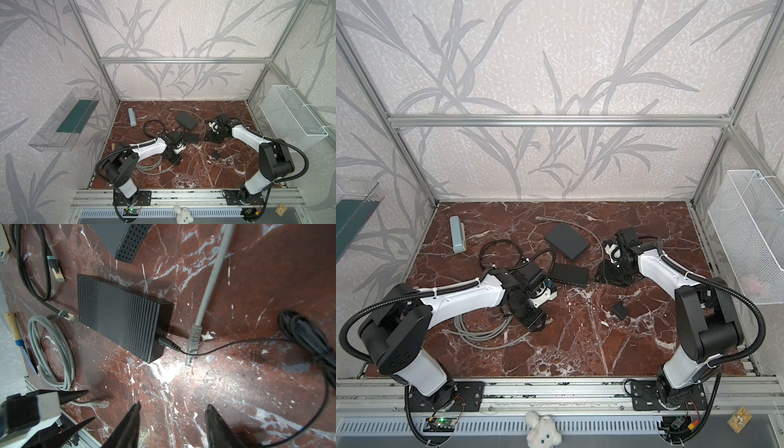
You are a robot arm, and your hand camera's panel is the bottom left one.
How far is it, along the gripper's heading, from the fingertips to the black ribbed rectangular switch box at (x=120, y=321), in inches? ~3.3 in
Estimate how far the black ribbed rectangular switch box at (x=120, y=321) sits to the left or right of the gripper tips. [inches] 2.3 in to the left
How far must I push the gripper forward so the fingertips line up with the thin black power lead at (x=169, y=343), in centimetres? ~5.8 cm
